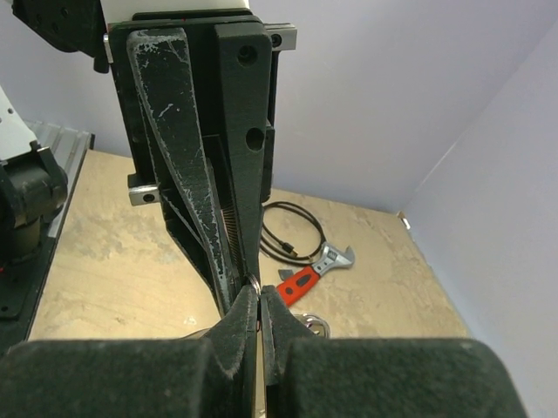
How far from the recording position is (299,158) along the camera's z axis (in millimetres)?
810

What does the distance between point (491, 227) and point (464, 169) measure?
150mm

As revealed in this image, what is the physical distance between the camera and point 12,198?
0.36m

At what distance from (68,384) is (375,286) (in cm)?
71.3

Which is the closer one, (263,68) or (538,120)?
(263,68)

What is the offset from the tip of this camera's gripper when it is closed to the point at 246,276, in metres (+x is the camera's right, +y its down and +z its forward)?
(-0.006, 0.000, 0.007)

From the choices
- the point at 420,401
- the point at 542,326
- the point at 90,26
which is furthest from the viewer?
the point at 542,326

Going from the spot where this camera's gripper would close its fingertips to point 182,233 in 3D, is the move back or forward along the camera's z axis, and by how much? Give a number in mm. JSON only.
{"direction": "forward", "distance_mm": 44}

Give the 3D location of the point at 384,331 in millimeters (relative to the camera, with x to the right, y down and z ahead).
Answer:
(174, 202, 626)

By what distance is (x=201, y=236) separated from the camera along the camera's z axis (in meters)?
0.15

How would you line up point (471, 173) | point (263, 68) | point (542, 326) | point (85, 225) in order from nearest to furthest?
point (263, 68)
point (85, 225)
point (542, 326)
point (471, 173)

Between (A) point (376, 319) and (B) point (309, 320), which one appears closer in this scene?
(B) point (309, 320)

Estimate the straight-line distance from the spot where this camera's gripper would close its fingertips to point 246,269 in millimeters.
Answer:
10

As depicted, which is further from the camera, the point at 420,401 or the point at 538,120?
the point at 538,120

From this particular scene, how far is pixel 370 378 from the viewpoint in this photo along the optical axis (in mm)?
32

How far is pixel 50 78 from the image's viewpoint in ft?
2.01

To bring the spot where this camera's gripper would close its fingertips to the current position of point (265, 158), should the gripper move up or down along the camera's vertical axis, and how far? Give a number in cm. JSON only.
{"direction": "up", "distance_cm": 5.3}

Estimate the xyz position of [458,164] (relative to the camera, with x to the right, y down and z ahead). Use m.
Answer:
(0.397, -0.100, 0.854)

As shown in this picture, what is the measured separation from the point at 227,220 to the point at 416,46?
0.68 metres

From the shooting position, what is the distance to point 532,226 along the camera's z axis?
681mm

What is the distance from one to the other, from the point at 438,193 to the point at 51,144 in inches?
31.61

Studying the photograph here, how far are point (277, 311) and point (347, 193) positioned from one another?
0.82m

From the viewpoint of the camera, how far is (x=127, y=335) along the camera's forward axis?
1.456 ft

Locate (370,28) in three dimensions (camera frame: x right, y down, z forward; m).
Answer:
(0.157, -0.313, 0.662)

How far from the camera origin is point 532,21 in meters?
0.72

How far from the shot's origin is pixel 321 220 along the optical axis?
0.80 m

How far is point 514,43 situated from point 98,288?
2.778ft
